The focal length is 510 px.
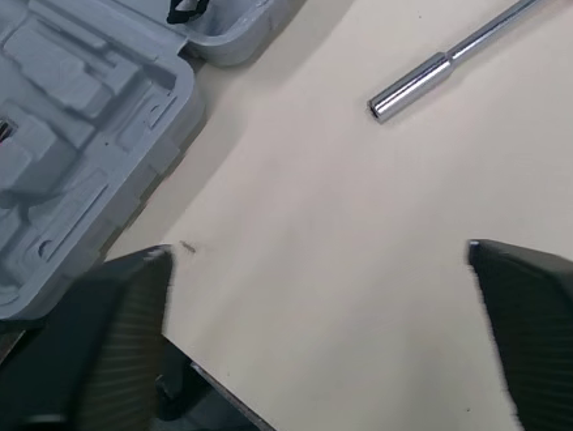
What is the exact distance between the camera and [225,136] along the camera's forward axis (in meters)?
0.223

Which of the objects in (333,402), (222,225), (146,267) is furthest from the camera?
(222,225)

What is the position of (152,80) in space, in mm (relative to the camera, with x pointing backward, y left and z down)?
(-225, 60, -60)

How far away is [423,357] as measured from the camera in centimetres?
17.7

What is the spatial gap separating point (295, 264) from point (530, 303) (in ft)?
0.396

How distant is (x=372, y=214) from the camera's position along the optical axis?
198 mm

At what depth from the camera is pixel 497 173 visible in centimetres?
19.4

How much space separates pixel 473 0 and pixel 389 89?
5.7cm

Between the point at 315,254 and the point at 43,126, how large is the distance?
0.422ft

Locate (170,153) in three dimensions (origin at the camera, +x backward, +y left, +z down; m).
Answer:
(-0.213, 0.049, -0.026)

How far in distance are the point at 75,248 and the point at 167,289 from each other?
0.364ft

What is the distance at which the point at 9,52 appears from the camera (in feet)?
0.800

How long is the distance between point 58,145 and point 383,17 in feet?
0.503

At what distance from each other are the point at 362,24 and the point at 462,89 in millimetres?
55

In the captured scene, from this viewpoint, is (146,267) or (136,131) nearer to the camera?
(146,267)

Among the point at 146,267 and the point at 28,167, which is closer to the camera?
the point at 146,267

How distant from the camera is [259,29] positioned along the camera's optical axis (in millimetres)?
222

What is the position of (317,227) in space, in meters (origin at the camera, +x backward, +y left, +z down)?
(-0.201, -0.012, 0.005)

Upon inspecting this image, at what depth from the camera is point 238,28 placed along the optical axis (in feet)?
0.708

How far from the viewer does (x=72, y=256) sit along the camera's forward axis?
0.196m

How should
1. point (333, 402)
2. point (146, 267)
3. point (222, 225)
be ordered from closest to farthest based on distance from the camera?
point (146, 267), point (333, 402), point (222, 225)

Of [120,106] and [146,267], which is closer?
[146,267]

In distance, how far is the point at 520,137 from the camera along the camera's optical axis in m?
0.197
